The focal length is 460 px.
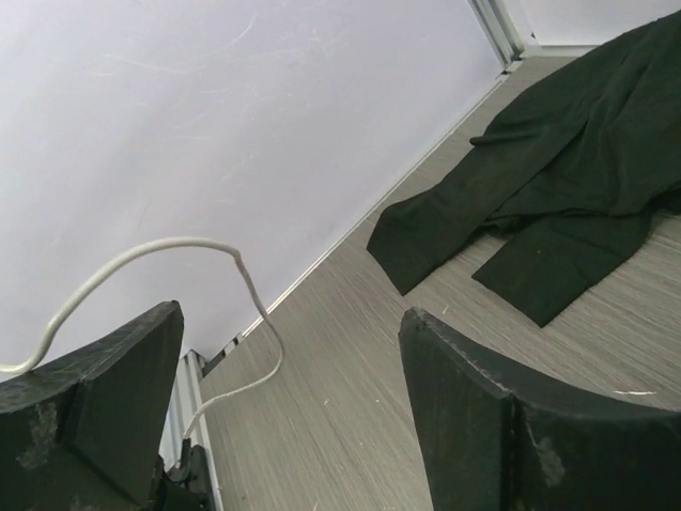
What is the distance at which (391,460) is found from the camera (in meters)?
0.43

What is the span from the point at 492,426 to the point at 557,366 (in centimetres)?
34.9

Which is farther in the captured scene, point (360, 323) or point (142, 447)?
point (360, 323)

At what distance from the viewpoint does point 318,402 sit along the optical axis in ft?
1.73

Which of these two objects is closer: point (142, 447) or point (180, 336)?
point (142, 447)

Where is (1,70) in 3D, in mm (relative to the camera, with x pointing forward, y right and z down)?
(532, -418, -230)

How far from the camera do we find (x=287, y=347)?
62.6 centimetres

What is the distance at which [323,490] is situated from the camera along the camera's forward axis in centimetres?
44.8

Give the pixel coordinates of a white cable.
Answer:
(173,243)

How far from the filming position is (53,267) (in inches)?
25.34

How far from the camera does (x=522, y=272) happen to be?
45.6 centimetres

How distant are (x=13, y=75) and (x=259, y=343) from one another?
0.48 meters

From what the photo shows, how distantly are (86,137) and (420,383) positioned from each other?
627mm

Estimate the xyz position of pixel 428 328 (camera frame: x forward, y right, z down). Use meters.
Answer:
(0.123, 0.023, 0.019)

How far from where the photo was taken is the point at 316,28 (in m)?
0.66

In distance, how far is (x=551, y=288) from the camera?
431mm

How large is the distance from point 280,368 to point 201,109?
37.7 centimetres

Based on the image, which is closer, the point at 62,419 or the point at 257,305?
the point at 62,419
